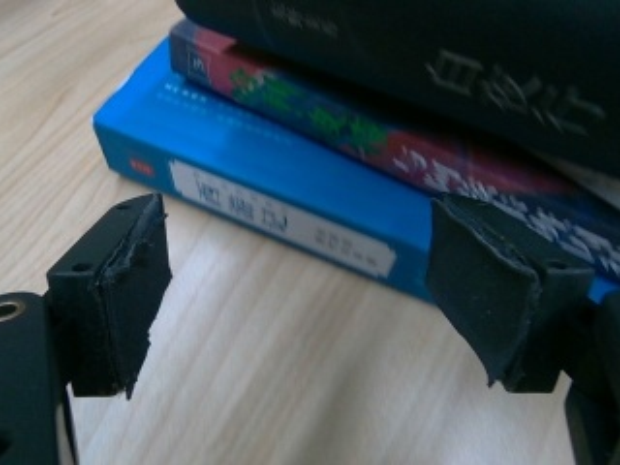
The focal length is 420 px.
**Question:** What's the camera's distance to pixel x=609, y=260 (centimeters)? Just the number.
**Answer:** 11.7

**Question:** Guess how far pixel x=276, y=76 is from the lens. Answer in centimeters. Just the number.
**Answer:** 13.4

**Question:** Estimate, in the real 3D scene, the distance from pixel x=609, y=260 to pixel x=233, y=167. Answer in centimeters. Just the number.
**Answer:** 11.0

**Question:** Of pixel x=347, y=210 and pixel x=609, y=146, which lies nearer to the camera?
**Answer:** pixel x=609, y=146

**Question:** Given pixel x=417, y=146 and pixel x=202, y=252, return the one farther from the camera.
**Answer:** pixel x=202, y=252

